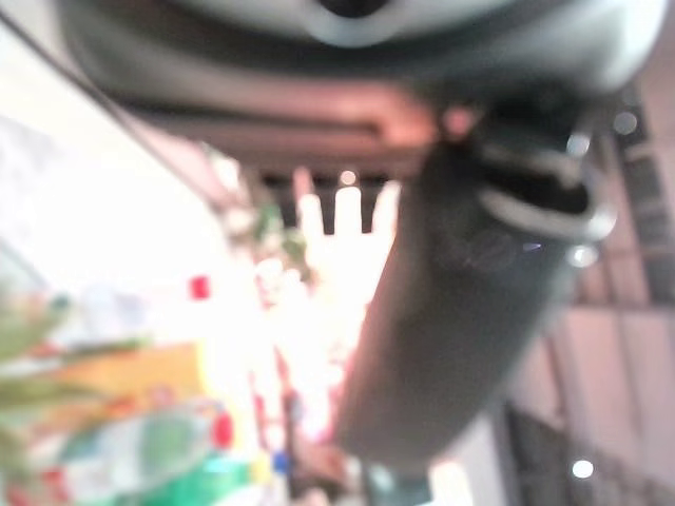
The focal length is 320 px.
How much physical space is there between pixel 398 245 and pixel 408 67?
3.2 centimetres

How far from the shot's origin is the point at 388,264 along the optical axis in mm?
70

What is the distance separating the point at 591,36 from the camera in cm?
4.3

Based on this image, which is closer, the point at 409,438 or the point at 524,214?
the point at 524,214

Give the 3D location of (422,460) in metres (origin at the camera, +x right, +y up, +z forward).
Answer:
(0.019, -0.051, 0.086)

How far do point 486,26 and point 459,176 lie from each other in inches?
0.84

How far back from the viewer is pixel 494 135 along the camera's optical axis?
5.3 centimetres

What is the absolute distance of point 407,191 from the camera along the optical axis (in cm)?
6.5

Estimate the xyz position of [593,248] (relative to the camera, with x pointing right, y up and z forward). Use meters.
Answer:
(0.040, 0.003, 0.053)

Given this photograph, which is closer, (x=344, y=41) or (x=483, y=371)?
(x=344, y=41)

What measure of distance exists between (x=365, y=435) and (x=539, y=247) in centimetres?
6.5

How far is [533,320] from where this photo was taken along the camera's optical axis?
0.061 metres

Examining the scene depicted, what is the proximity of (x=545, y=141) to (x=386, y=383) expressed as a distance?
0.196 ft

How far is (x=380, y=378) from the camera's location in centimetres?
7.9

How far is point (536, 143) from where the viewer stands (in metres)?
0.053

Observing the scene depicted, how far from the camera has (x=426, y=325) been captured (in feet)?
0.223

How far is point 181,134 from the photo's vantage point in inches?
2.47

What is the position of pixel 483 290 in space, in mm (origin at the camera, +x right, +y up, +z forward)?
(25, -4, 61)

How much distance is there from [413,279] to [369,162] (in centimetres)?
2.5
